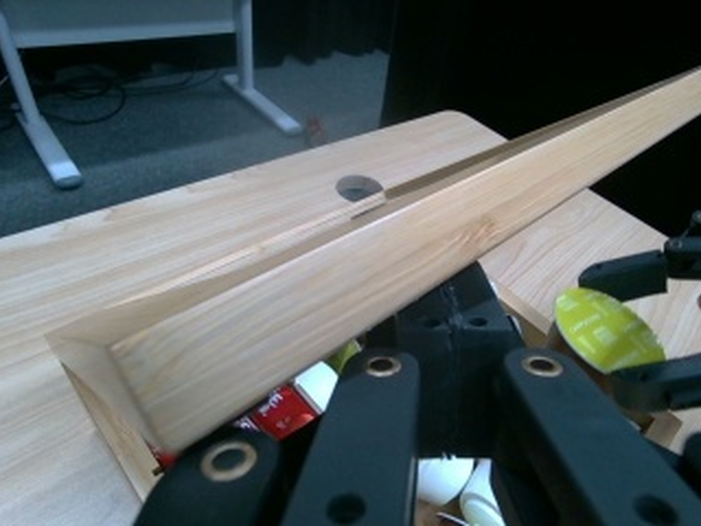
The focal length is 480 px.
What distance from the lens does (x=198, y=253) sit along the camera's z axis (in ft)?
1.302

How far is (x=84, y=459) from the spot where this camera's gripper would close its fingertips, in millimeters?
250

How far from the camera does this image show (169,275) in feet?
1.234

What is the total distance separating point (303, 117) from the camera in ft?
6.353

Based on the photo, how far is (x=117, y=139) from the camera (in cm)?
164.6

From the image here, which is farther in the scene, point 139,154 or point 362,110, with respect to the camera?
point 362,110

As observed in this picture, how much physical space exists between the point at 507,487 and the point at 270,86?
221.1 cm

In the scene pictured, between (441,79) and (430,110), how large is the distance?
9.5 cm

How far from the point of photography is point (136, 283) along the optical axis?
365mm

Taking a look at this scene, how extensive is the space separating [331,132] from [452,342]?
1.879 meters

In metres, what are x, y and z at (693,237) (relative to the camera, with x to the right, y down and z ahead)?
(0.164, -0.012, 0.214)

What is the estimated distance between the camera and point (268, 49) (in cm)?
223.4

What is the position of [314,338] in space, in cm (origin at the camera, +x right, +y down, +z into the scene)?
(-0.5, 1.1, 6.8)

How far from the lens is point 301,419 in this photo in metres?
0.222

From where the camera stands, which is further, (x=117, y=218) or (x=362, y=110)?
(x=362, y=110)

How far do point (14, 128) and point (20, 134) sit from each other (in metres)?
0.048

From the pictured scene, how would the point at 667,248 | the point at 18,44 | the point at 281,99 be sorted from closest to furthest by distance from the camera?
the point at 667,248 → the point at 18,44 → the point at 281,99

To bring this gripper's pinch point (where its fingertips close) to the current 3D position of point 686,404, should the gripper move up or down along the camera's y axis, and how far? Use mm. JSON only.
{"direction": "down", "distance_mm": 47}

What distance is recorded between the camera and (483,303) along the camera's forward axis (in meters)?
0.088

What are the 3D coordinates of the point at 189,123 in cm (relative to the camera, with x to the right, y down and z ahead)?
(-58.2, -50.6, 177.4)

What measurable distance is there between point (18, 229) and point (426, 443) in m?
1.500

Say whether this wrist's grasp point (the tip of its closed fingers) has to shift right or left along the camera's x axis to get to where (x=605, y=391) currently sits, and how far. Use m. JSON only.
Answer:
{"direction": "right", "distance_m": 0.087}

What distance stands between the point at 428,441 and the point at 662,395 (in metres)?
0.142

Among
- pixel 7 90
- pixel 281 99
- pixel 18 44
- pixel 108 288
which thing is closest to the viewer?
pixel 108 288

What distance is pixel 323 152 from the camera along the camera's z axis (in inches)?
20.92

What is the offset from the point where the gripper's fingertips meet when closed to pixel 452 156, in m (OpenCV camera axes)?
(0.105, -0.135, 0.453)
